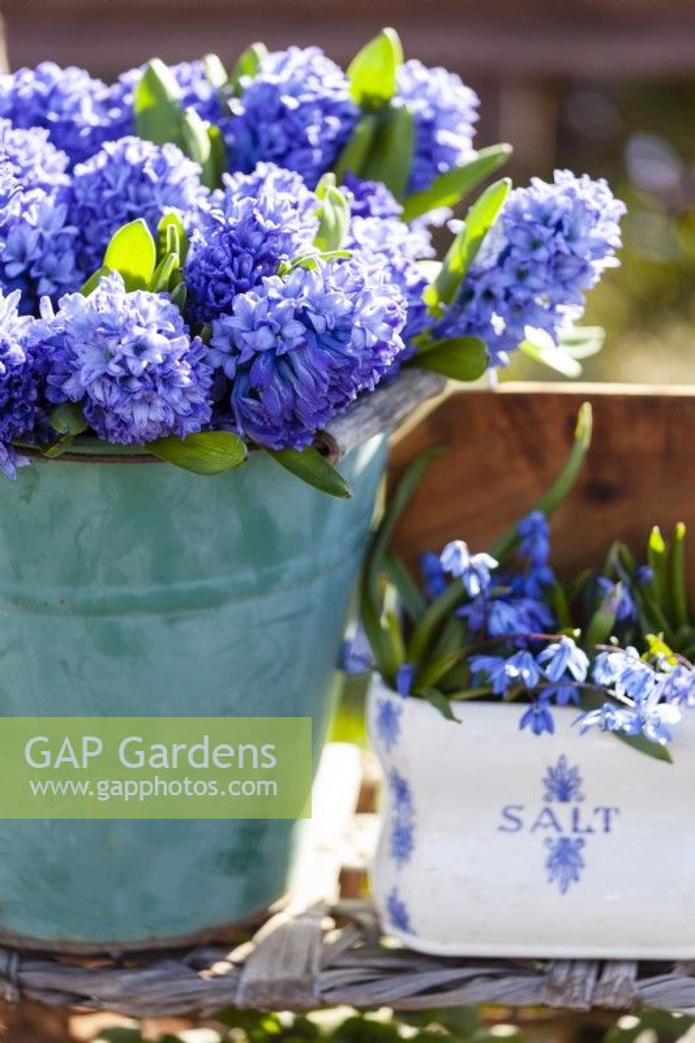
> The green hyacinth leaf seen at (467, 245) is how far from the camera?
Depth: 856 millimetres.
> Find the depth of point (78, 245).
861 millimetres, roughly.
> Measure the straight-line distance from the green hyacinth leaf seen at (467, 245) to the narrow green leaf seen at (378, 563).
Estimated: 156 millimetres.
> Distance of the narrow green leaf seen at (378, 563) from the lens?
I'd say 950 millimetres.
